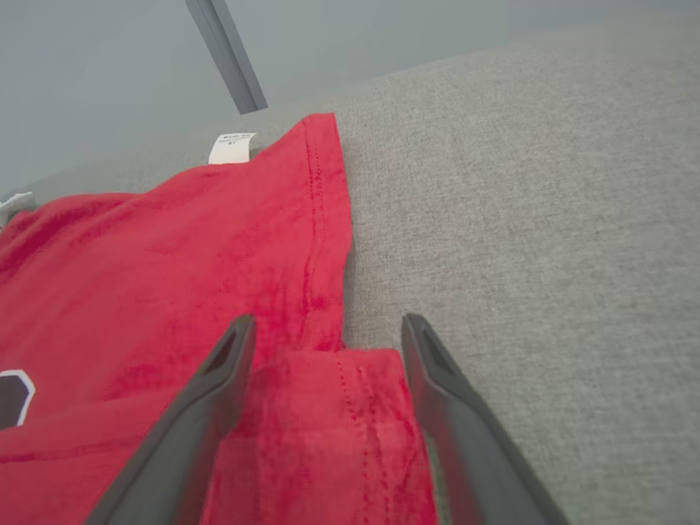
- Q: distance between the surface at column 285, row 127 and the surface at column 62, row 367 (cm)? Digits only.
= 19.2
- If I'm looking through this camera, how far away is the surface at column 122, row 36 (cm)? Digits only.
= 53.5
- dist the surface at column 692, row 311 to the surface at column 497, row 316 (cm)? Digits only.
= 5.2
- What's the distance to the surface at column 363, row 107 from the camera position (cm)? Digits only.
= 24.7
